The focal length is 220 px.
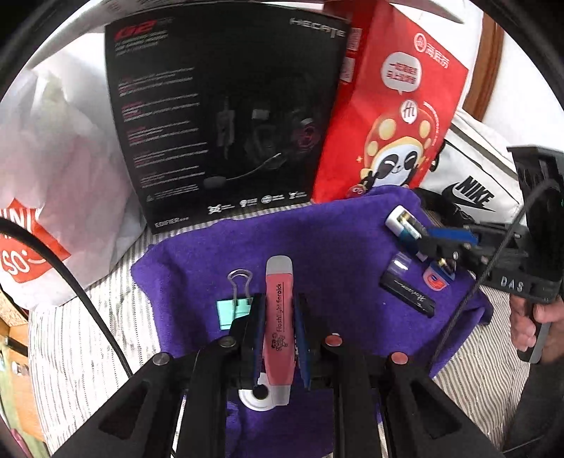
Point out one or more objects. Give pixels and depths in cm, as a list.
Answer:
- teal binder clip (233,308): 16.6 cm
- pink flashlight eraser stick (279,317): 11.1 cm
- purple towel (335,247): 23.7 cm

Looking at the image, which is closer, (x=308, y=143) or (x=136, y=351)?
(x=136, y=351)

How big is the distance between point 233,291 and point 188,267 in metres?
0.047

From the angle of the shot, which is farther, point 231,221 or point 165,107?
point 231,221

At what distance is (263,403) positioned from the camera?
11.4 cm

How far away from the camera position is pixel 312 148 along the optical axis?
0.220m

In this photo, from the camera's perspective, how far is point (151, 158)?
157 millimetres

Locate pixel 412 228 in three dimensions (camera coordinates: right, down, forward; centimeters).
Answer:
(12.5, -1.4, 17.1)

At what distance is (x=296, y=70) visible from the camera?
0.143 m

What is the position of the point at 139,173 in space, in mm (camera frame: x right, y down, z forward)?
(-128, -65, 162)

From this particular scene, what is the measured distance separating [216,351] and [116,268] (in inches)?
7.97

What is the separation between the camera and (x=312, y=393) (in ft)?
0.469

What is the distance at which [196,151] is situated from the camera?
17.3 cm

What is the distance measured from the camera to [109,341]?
0.478 feet

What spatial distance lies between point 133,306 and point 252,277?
12.7 centimetres

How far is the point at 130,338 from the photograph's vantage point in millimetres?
154

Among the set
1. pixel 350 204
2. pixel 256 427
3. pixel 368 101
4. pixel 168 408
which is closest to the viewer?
pixel 168 408

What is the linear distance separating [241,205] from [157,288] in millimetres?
135
